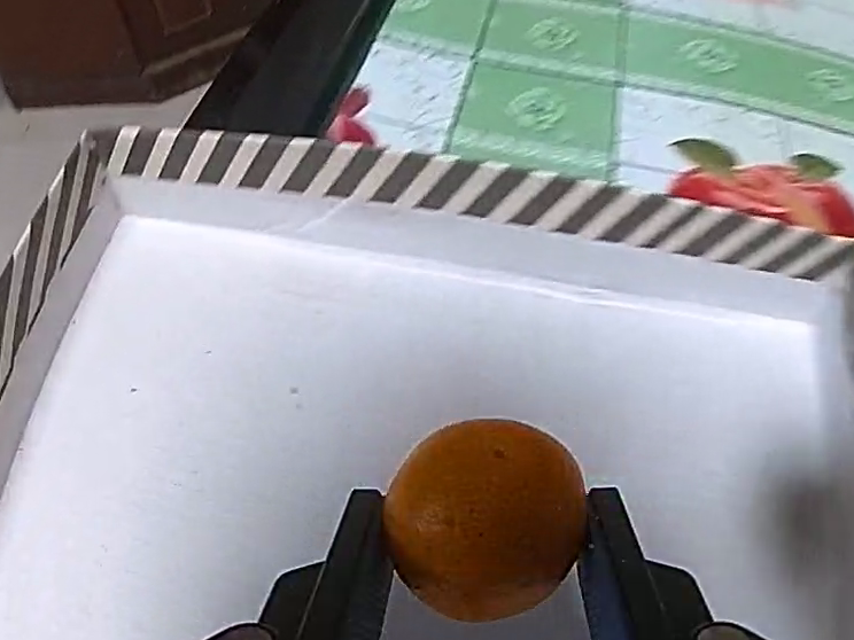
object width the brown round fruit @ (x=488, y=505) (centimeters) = 3.2
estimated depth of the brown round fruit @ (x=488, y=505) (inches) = 4.0
